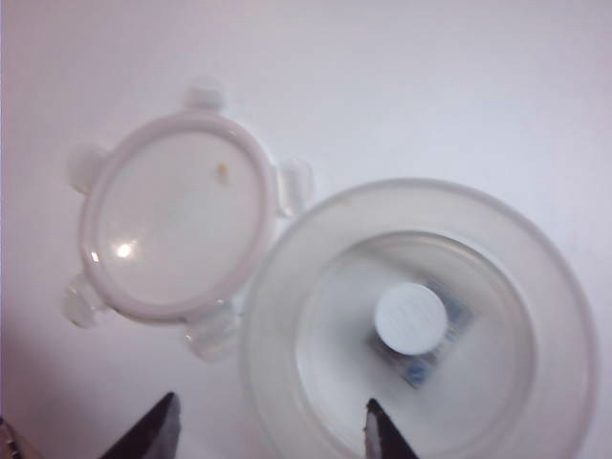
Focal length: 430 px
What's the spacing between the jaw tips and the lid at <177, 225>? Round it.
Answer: It's 0.25 meters.
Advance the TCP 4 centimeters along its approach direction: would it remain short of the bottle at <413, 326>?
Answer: yes
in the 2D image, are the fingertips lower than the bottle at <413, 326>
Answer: Yes.
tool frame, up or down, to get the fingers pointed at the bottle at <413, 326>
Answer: It's down.
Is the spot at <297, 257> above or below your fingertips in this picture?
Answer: The spot at <297, 257> appears above the fingertips in the picture.
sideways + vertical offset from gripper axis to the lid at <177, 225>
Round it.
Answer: Go 0.09 meters left and 0.09 meters down.
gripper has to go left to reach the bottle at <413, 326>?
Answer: no
